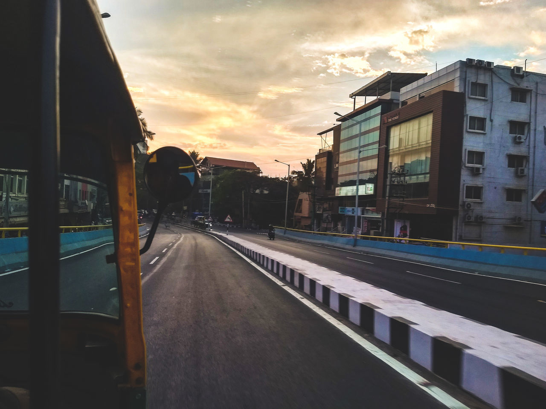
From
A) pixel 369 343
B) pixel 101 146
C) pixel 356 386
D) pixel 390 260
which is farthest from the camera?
pixel 390 260

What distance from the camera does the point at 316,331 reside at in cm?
565

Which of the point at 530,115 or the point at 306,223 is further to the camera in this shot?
the point at 306,223

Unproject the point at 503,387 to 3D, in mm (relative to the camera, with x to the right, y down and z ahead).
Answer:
(1879, 1491, 3195)

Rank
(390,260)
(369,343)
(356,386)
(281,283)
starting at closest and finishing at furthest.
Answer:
1. (356,386)
2. (369,343)
3. (281,283)
4. (390,260)

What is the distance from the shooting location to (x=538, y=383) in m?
2.93

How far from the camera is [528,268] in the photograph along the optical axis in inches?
583

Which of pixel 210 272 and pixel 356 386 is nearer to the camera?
pixel 356 386

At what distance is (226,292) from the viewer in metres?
8.66

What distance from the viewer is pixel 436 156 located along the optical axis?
3666 cm

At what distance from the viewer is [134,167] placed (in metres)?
2.01

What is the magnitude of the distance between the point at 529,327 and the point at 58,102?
766 cm

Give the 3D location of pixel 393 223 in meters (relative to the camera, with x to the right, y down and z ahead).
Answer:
(13.29, 2.13, 43.16)

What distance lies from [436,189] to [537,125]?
12.2 m

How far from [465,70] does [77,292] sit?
41.4 meters

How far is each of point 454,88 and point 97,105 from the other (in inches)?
1615

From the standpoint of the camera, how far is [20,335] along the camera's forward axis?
2.05 m

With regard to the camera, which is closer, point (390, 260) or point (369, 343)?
point (369, 343)

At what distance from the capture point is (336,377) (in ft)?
12.9

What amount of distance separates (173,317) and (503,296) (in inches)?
328

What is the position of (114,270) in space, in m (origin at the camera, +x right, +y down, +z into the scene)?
(-0.90, 0.38, 2.22)

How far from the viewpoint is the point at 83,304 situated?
7.39ft

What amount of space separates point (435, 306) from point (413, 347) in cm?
364
